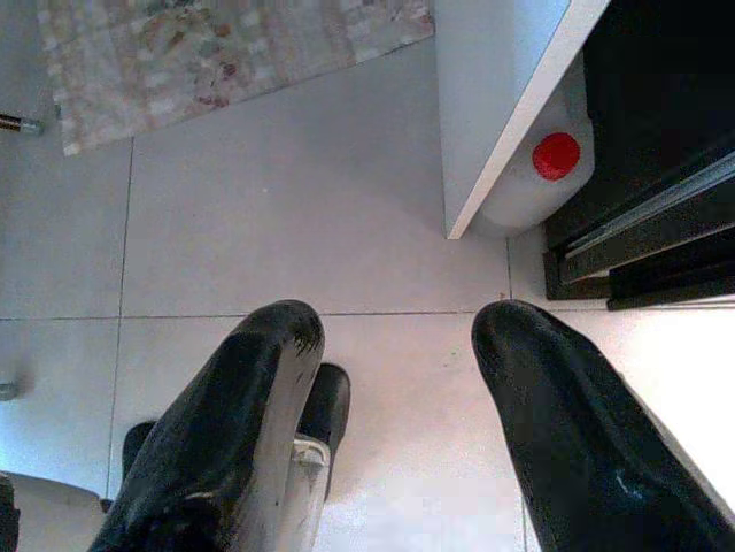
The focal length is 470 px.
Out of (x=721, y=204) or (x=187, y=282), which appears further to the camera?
(x=187, y=282)

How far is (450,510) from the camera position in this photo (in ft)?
2.089

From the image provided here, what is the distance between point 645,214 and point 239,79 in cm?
61.7

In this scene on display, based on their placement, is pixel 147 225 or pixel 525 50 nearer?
pixel 525 50

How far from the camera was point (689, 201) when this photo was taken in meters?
0.357

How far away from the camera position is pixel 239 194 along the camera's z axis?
2.359ft

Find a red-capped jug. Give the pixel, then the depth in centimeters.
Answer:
(539, 173), 47.6 centimeters

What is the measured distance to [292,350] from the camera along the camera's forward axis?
0.083 metres

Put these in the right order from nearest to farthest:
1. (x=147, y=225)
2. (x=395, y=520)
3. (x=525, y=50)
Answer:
(x=525, y=50) → (x=395, y=520) → (x=147, y=225)

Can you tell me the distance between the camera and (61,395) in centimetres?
69.6

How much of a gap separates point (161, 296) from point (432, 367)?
42.0 cm

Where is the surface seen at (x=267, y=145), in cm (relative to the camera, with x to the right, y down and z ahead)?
(-15.7, -19.9, 72.7)

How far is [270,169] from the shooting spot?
721 millimetres

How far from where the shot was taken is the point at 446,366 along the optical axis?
26.04 inches

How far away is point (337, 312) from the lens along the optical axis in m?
0.681

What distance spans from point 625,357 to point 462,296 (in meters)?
0.243

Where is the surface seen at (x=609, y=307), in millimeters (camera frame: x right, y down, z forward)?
(319, 45, 612)

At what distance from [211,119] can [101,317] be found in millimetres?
353

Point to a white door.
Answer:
(505, 93)
